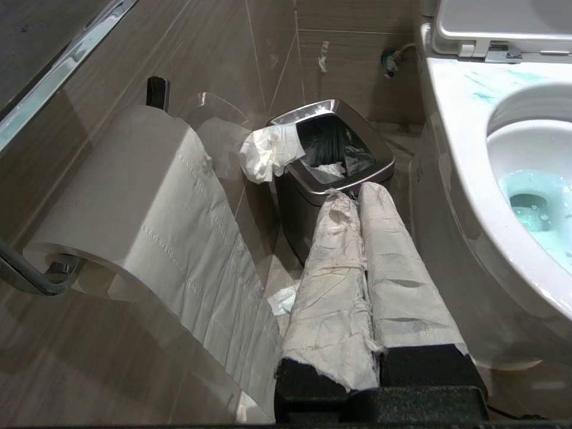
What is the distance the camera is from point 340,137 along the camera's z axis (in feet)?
2.54

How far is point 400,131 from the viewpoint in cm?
112.4

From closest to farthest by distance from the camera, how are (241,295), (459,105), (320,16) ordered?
(241,295) < (459,105) < (320,16)

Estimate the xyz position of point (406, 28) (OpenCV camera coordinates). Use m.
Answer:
(0.296, -0.454, 0.922)

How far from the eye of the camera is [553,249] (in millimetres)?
574

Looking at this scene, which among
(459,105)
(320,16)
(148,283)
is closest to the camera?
(148,283)

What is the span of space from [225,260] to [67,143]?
0.451 ft

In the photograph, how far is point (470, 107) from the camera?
531 millimetres

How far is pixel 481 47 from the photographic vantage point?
576mm

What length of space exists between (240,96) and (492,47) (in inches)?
15.78

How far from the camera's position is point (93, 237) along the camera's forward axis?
0.20 metres

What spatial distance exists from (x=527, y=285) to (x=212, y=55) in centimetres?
45.0

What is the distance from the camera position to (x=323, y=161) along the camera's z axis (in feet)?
2.78

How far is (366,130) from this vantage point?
708mm

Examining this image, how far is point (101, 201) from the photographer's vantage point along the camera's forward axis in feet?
0.68

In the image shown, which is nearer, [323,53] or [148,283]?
[148,283]

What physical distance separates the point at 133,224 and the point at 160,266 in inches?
1.18

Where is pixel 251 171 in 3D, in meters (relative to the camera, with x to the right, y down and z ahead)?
(-0.054, -0.072, 0.650)

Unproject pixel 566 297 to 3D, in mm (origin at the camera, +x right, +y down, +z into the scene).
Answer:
(277, 82, 354)

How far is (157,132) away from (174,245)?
0.07 meters

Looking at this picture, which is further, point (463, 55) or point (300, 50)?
point (300, 50)

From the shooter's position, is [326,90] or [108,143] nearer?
[108,143]

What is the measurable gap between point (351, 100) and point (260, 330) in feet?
2.83
